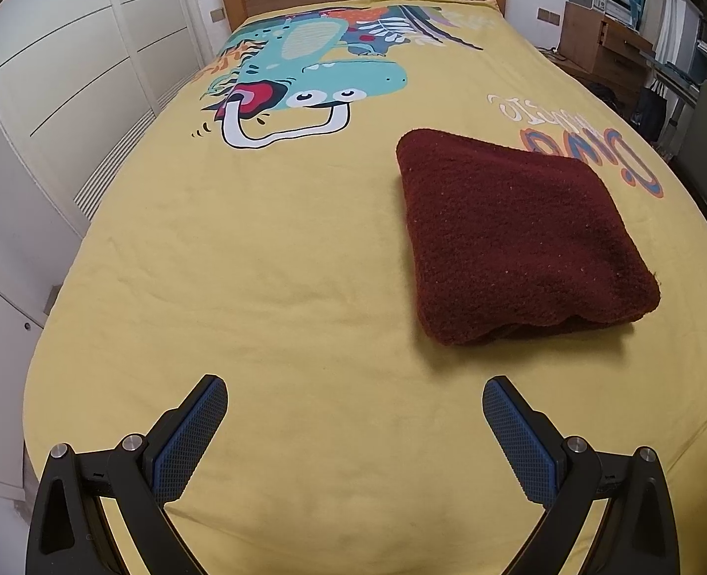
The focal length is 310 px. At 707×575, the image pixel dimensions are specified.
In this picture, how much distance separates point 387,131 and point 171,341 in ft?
1.341

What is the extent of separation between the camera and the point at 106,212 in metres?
0.445

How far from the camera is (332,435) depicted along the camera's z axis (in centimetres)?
22.9

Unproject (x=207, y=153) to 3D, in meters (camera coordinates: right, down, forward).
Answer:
(-0.256, -0.236, 0.460)

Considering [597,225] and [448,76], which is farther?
[448,76]

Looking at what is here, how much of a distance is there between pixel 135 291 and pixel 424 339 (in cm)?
35.6

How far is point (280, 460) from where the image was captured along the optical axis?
0.221 meters

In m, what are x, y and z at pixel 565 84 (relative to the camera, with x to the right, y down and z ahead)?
(0.640, -0.615, 0.604)

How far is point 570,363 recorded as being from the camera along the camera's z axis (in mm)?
231

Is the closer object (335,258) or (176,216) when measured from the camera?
(335,258)

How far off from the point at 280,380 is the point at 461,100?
556 millimetres

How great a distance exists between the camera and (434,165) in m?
0.270

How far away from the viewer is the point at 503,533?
16.7 cm

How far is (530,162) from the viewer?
0.279 meters

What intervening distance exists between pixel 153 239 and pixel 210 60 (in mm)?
1643

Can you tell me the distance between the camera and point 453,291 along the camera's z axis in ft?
0.726

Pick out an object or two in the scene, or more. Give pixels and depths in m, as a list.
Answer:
- dark red fuzzy garment (513, 236): 0.234 m
- yellow bedspread (261, 271): 0.315 m
